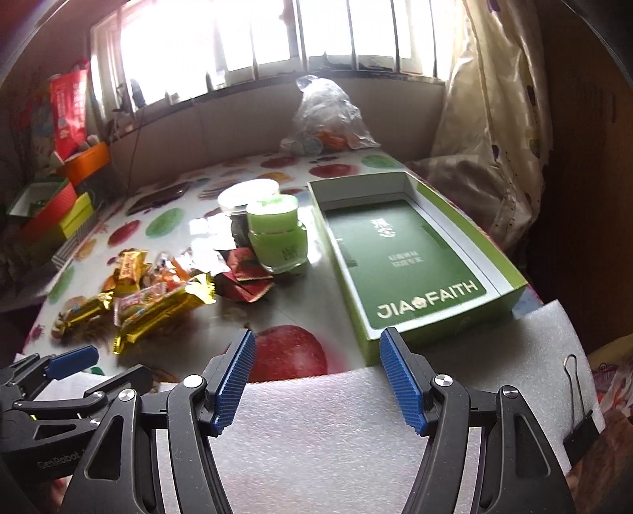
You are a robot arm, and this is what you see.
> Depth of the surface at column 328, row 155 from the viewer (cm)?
I'd estimate 53.0 centimetres.
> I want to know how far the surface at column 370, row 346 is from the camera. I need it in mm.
Roughly 140 millimetres from the viewpoint.
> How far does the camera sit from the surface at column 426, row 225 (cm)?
It's about 27.1 centimetres away.
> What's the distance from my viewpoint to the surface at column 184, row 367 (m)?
Looks like 0.168 metres.
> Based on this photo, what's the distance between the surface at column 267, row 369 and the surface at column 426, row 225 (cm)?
Best guess: 23.7 centimetres.
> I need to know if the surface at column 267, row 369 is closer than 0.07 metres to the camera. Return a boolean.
False
